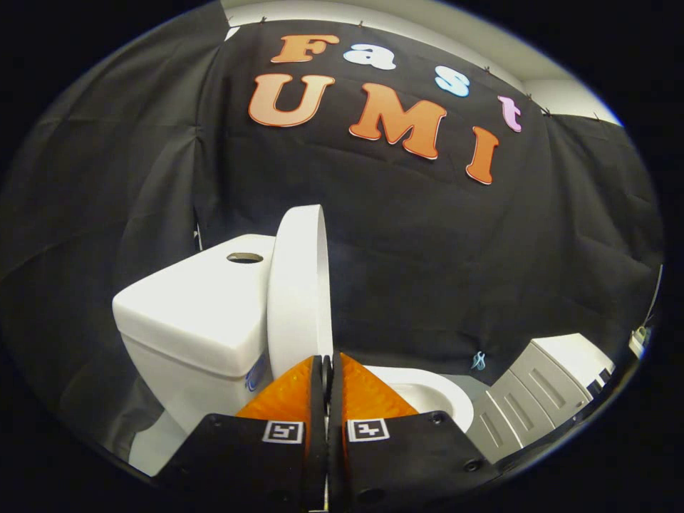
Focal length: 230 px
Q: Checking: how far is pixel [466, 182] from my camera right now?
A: Its depth is about 95.5 cm.
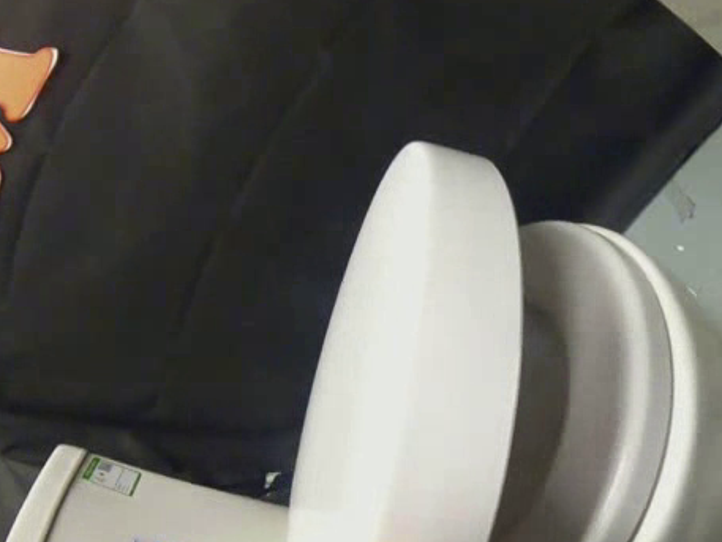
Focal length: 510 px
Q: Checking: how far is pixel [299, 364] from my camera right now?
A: Its depth is about 124.1 cm.
